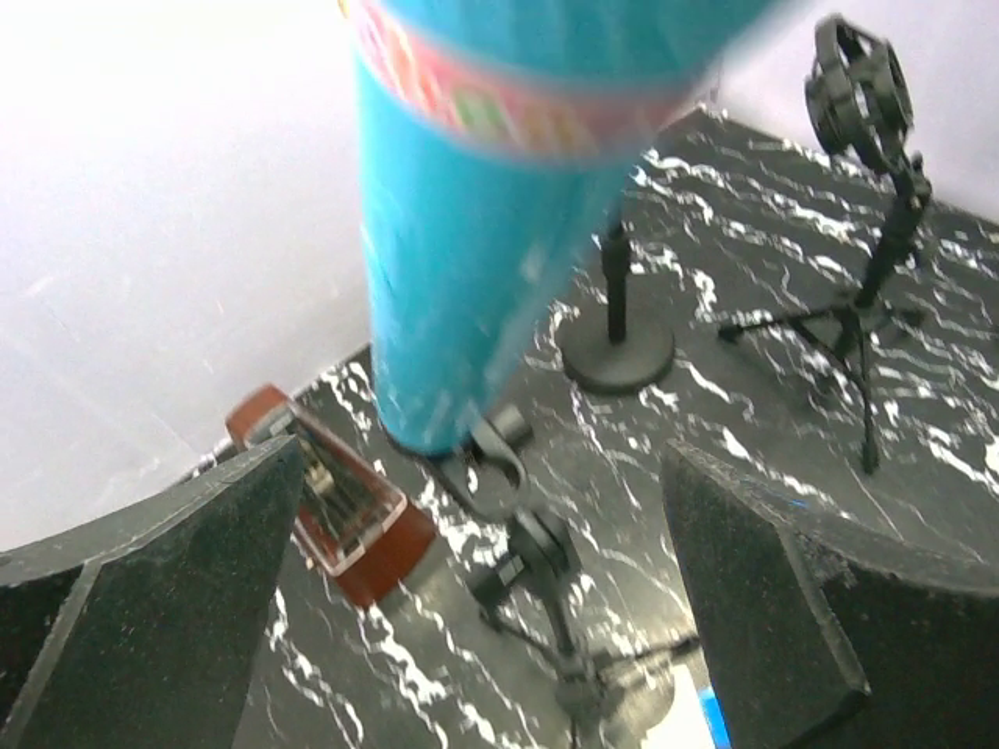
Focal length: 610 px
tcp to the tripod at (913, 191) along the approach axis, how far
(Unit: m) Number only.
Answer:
0.260
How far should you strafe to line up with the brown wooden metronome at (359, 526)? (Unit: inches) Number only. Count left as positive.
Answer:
+3.7
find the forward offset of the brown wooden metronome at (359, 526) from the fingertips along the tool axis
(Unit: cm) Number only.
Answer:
12.8
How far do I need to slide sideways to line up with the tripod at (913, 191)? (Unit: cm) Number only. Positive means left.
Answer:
-27.4
